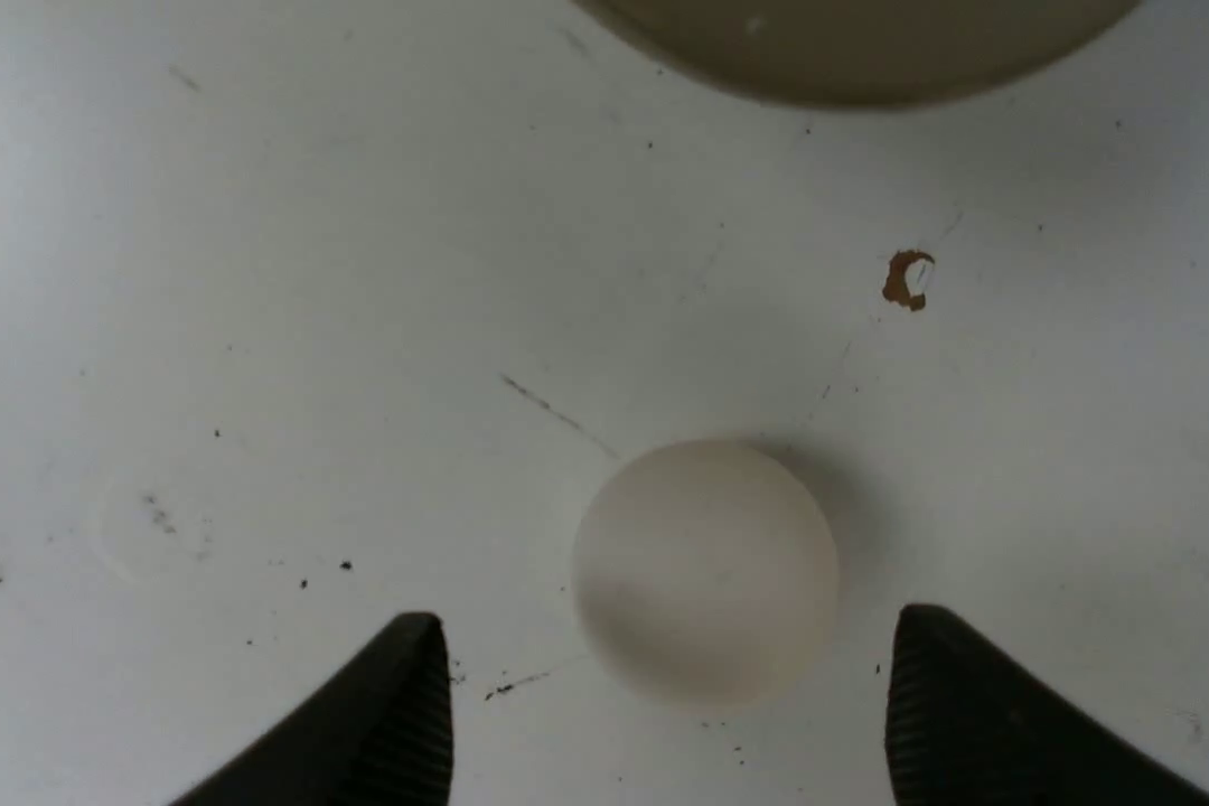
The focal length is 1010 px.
Edge to edge, the white table tennis ball spans five centimetres.
The distance from the camera to the white table tennis ball is eighteen centimetres.
